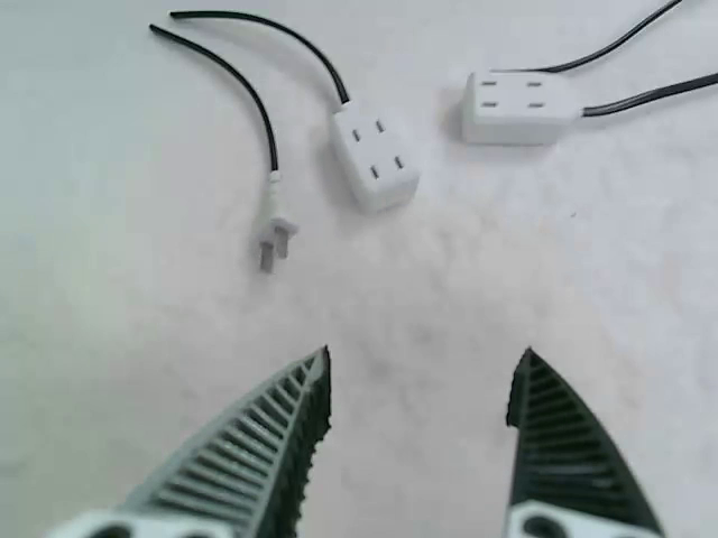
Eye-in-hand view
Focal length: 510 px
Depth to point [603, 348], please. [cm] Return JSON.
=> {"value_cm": 22.0}
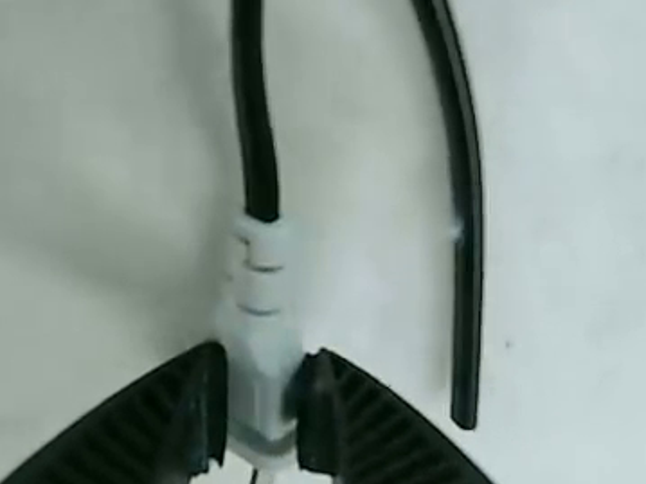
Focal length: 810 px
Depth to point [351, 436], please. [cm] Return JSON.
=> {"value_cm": 10.8}
